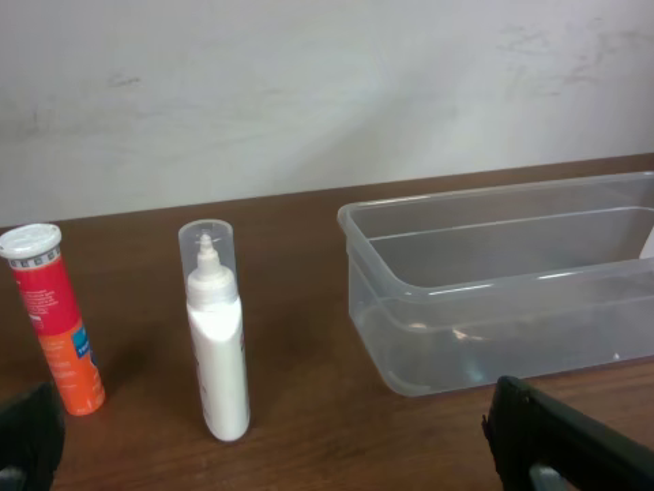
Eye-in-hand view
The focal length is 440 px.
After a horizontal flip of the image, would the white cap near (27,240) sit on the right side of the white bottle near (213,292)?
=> Yes.
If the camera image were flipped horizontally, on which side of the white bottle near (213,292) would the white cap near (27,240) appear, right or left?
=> Right.
